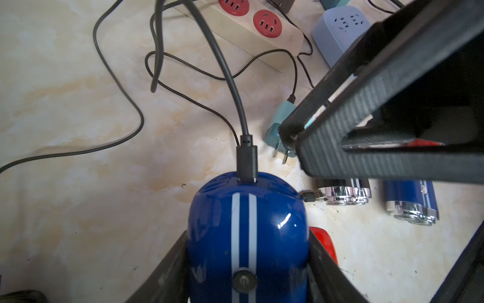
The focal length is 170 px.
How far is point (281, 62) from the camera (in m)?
0.213
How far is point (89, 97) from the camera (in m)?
0.152
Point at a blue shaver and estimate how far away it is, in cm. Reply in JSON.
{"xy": [247, 222], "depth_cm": 6.5}
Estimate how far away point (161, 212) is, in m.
0.145
